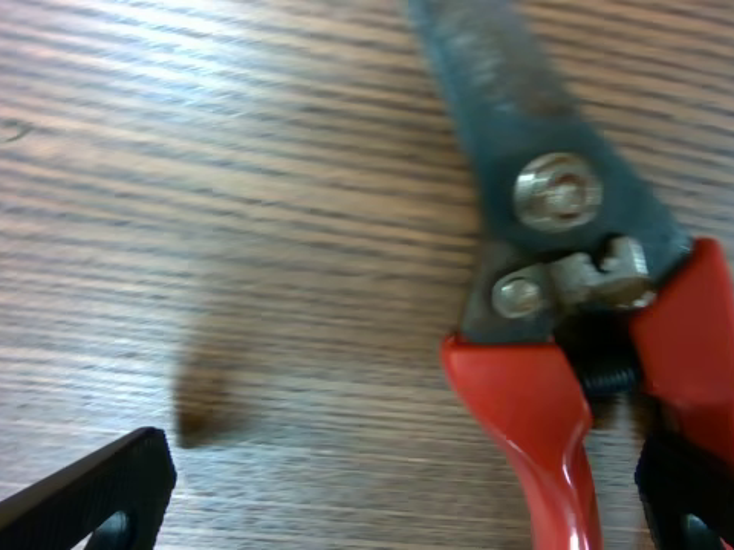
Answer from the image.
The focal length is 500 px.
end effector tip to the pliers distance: 45 millimeters.
